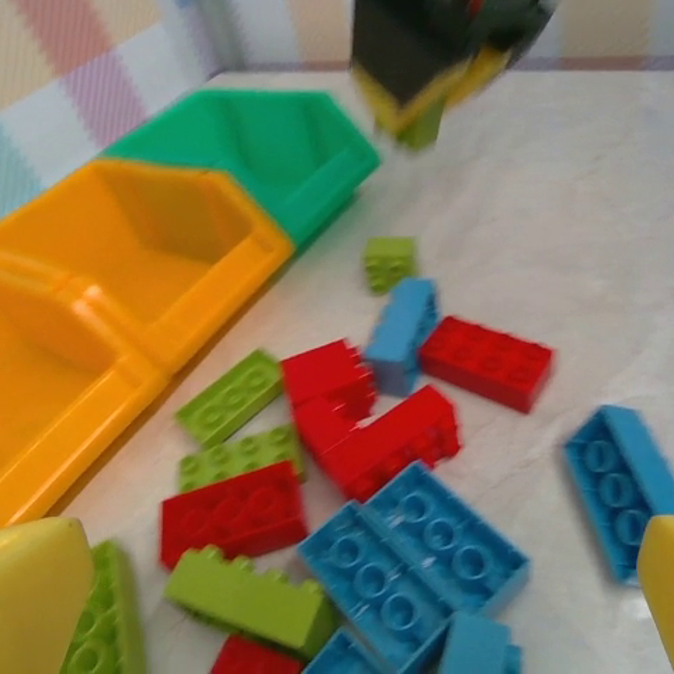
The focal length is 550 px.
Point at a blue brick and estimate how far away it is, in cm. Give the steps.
Position in the image: (625, 480)
Edge pixels: (587, 510), (670, 469)
Size in the image = √((670 − 587)² + (510 − 469)²) = 93 px
Actual size ≈ 3.6 cm
Distance from the camera = focal length × actual size ÷ size in the image = 550 × 3.6 ÷ 93 = 21.3 cm
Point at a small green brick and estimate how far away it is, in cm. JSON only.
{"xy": [250, 385], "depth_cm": 31.1}
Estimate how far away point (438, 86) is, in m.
0.248
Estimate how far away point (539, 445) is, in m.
0.263
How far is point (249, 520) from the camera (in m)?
0.246
